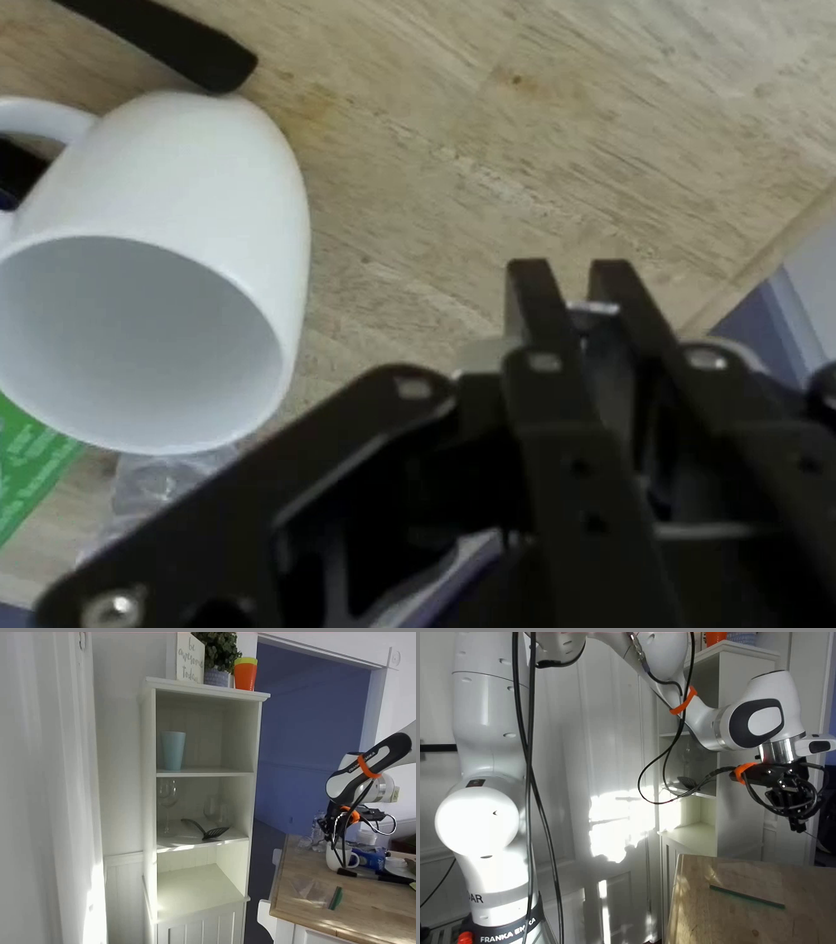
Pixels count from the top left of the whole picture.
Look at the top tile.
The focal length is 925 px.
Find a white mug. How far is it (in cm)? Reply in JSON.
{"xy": [185, 203], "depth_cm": 25.8}
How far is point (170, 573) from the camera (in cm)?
8.8
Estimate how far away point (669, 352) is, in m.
0.131
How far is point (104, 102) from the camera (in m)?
0.347
